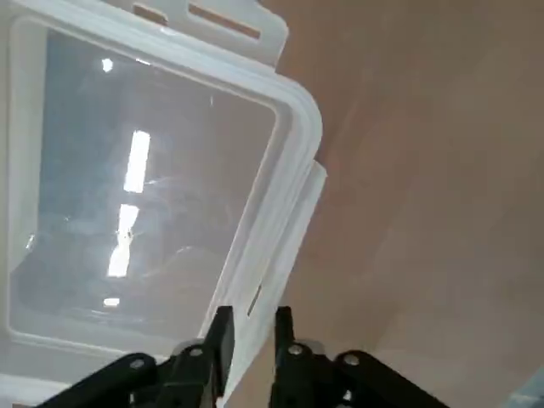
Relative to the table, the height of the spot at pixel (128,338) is 1.7 cm.
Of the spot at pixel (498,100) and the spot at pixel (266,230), the spot at pixel (498,100) is lower.
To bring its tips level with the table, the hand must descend 13.0 cm.
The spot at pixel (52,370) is 5.3 cm above the table.
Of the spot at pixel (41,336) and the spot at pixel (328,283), the spot at pixel (41,336) is higher.
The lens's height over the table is 24.5 cm.
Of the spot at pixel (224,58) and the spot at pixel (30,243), the spot at pixel (30,243) is lower.
